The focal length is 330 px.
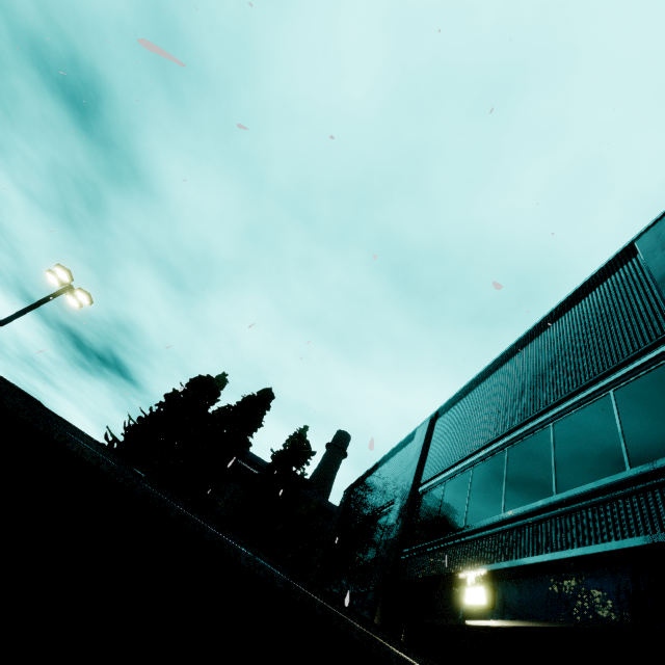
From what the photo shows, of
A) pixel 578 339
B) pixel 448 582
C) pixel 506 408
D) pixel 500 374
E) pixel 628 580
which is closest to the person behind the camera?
pixel 628 580

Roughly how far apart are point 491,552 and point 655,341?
394 centimetres

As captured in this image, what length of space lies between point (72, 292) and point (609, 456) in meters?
20.3

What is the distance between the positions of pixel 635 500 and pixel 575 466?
1.21 metres

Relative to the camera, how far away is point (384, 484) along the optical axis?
40.6 ft

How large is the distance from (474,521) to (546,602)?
242 centimetres

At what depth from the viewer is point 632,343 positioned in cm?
493

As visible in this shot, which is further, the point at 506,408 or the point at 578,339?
the point at 506,408

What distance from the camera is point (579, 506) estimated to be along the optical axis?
4277 millimetres

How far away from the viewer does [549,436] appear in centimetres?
571

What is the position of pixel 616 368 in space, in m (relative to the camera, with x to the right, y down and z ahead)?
(4.23, 0.53, 4.95)

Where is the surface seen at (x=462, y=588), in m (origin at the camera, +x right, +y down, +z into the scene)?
(2.14, 4.21, 5.46)

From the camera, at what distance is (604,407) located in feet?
16.2

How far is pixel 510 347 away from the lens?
26.7 feet

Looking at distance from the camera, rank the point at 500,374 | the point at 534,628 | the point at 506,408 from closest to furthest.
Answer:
the point at 534,628 → the point at 506,408 → the point at 500,374

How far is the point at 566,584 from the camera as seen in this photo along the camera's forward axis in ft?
12.7

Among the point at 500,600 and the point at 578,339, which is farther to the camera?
the point at 578,339

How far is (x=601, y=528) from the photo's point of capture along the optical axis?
386cm

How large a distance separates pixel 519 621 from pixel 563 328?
5188 mm

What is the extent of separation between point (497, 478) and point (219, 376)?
24758mm

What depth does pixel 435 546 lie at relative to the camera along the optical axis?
6.90 m

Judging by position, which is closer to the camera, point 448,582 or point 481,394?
point 448,582

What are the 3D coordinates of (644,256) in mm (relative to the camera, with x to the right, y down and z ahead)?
(5058, -1237, 5387)
